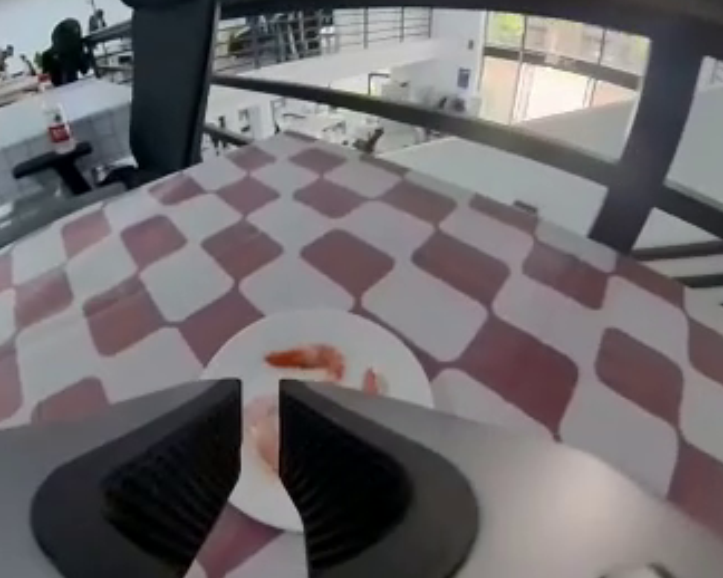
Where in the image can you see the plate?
x=389, y=362
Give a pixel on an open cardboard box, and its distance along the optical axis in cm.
open cardboard box not visible
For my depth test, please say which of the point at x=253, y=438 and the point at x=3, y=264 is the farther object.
point at x=3, y=264
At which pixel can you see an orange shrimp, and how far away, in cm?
x=306, y=358, 24.1 cm
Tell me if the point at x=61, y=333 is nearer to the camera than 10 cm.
nope
